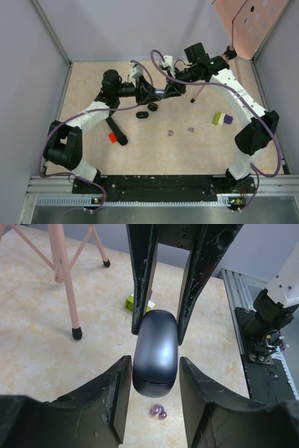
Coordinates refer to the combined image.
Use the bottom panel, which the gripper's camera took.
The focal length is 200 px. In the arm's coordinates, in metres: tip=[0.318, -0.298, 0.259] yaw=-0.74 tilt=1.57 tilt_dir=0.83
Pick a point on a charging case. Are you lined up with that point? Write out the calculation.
Charging case: pixel (155, 352)
Where the gripper would land if it went straight down: (153, 362)
Offset right in the image ≈ -0.005 m
Offset up in the image ≈ -0.013 m (measured parallel to the ground, though from here the point appears above the landing spot)
Image right, in the arm's axes = (cos(yaw), sin(yaw)) = (cos(-0.74), sin(-0.74)) = (0.738, -0.674)
Image up, in the arm's axes = (-sin(yaw), cos(yaw)) = (0.674, 0.738)
Move = offset right × image right + offset up × image up = -0.005 × (0.738, -0.674) + (-0.013) × (0.674, 0.738) = (-0.012, -0.006) m
Target = tip + move = (0.318, -0.298) + (-0.012, -0.006) = (0.306, -0.304) m
Length of the move = √((-0.012)² + (-0.006)²) = 0.013 m
Lined up (within 0.02 m)? 0.013 < 0.02, so yes
